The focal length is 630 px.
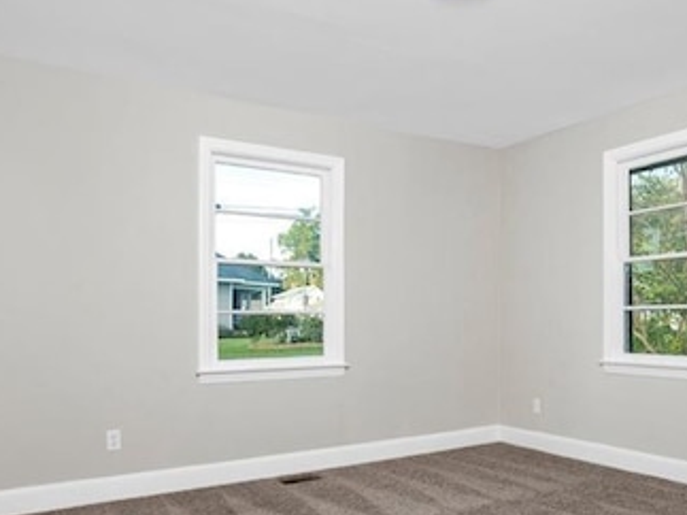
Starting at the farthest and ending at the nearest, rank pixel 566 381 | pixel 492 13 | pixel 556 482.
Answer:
1. pixel 566 381
2. pixel 556 482
3. pixel 492 13

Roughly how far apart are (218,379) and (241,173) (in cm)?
145

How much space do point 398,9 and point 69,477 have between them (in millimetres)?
3230

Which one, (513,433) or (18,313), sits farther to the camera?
(513,433)

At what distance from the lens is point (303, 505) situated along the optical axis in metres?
3.70

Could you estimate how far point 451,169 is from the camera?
5438 mm

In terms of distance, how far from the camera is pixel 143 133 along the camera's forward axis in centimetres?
440

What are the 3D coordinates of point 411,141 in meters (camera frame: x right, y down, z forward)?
(0.59, -0.93, 5.30)

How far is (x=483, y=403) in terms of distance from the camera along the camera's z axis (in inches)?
210

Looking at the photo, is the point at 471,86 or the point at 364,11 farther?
the point at 471,86

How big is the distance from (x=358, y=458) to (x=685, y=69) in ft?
11.4

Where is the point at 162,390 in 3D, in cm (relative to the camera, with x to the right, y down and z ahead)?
(-112, 87, 428)

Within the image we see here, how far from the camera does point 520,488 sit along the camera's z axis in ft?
12.4

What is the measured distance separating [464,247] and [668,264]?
1792 millimetres

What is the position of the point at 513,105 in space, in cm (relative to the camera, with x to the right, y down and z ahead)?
(123, -107, 448)

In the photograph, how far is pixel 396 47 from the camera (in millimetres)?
3684

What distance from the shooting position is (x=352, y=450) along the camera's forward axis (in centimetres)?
473

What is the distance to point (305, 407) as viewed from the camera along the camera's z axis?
15.3ft

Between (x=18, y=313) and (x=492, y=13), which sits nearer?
(x=492, y=13)

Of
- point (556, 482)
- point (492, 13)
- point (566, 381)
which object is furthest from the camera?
point (566, 381)

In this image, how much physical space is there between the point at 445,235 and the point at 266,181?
152 centimetres

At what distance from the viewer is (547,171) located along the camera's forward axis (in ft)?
16.7

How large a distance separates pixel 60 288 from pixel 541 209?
3.47 m
